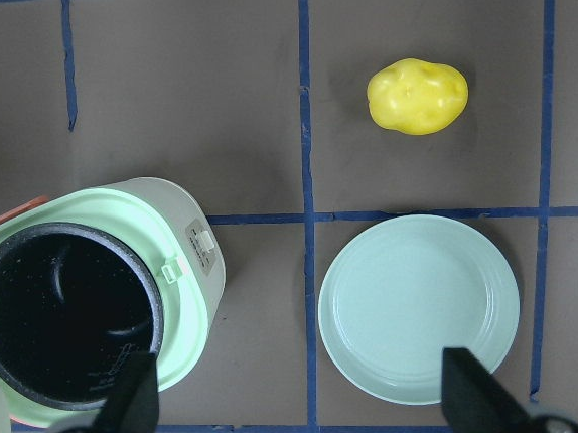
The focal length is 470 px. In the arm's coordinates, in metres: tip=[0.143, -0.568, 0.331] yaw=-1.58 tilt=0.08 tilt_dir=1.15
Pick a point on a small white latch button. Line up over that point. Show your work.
Small white latch button: at (205, 240)
Spot straight below the gripper: (296, 225)
Offset right in the image ≈ -0.082 m
Offset up in the image ≈ -0.001 m
Image right, in the arm's axes = (cos(yaw), sin(yaw)) = (cos(-1.58), sin(-1.58)) = (-0.009, -1.000)
Image up, in the arm's axes = (-sin(yaw), cos(yaw)) = (1.000, -0.009)
Move = offset right * image right + offset up * image up = -0.082 * (-0.009, -1.000) + (-0.001) * (1.000, -0.009) = (0.000, 0.082) m
New position = tip + move = (0.143, -0.568) + (0.000, 0.082) = (0.143, -0.486) m
Distance to move = sqrt(0.000^2 + 0.082^2) = 0.082 m
Already lined up (within 0.02 m)? 0.082 >= 0.02, so no
